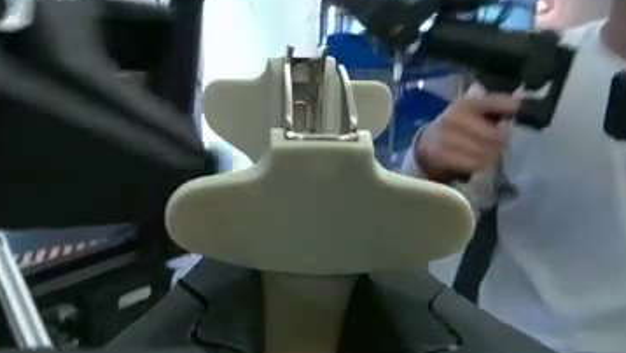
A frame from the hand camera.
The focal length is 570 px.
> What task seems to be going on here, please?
Holding up a cream-coloured object with metal parts
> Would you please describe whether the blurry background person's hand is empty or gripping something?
The person's hand is gripping a black device.
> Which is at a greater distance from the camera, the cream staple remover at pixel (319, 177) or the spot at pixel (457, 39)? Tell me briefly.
Looks like the spot at pixel (457, 39).
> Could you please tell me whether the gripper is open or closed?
Closed around an object
